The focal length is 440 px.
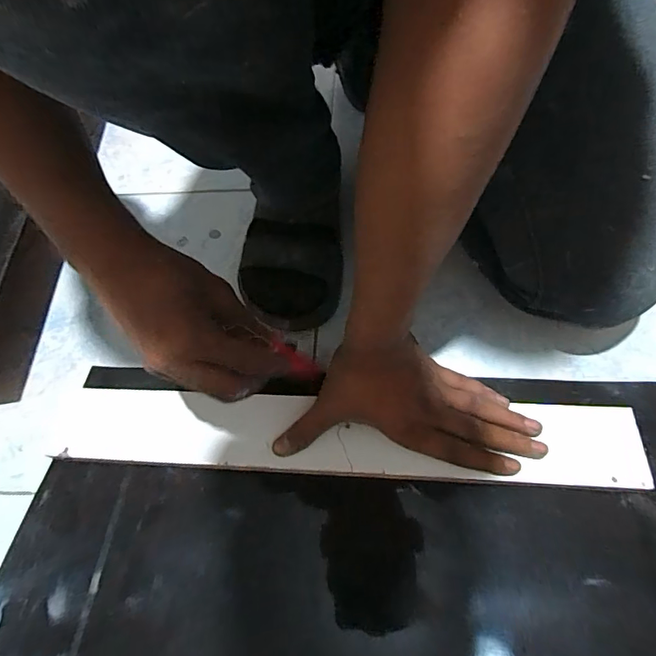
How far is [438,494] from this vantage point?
38.3cm

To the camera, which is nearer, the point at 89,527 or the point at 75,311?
the point at 89,527

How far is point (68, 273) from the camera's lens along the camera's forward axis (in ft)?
1.880

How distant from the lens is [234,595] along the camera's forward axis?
0.373 metres

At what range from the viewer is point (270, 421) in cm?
42.1

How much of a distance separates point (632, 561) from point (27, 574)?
1.613 feet

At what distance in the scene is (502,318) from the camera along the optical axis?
47.0cm

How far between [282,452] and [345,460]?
0.184ft

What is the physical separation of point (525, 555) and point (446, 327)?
21.7 centimetres

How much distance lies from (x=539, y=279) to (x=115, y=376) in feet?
1.426

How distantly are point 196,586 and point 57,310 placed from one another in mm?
356

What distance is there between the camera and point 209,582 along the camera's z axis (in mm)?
381

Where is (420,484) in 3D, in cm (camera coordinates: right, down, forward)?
(8.1, 13.4, 39.0)

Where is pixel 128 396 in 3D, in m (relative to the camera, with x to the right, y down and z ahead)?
(-0.200, 0.067, 0.459)

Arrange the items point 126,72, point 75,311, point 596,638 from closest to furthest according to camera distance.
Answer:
point 126,72 < point 596,638 < point 75,311

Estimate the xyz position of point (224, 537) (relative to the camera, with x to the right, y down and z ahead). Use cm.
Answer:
(-8.7, 17.7, 39.3)

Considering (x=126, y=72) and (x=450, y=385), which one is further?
(x=450, y=385)

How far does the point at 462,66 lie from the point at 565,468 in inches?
12.96

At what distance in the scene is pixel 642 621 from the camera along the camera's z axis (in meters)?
0.336

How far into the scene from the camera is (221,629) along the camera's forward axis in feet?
1.195

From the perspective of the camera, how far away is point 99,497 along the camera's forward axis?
1.391 feet

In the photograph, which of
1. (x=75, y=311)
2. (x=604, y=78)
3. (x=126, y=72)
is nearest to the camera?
(x=126, y=72)

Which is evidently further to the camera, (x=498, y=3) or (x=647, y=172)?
(x=647, y=172)
